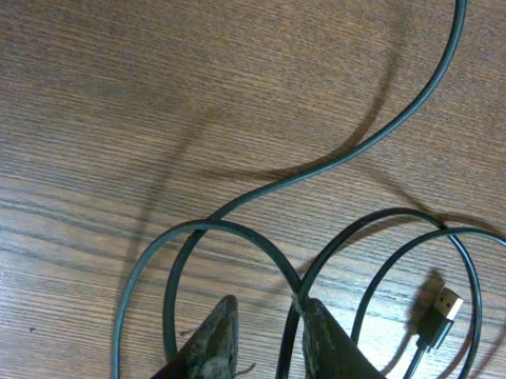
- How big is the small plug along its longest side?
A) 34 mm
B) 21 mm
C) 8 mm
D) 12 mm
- A)
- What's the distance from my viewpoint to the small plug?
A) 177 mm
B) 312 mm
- A)
